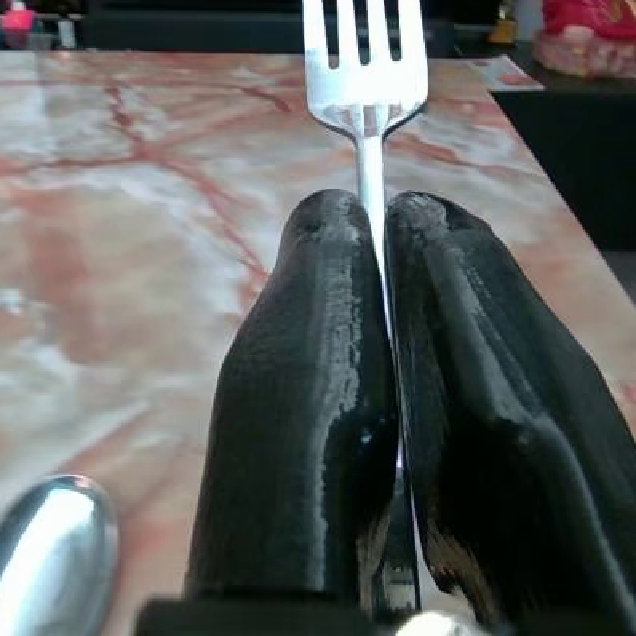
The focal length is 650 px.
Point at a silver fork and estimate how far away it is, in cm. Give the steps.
Location: (358, 99)
Edges: (307, 91), (428, 82)
Size in pixels = sqrt((428 - 307)^2 + (91 - 82)^2) = 121 px
Physical size: about 2.3 cm
Distance from the camera = focal length * physical size / size in pixels = 650 * 2.3 / 121 = 12.4 cm
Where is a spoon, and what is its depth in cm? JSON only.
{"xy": [45, 571], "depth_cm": 17.5}
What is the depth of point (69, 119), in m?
0.567
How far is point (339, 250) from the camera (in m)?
0.078
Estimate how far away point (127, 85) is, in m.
0.657
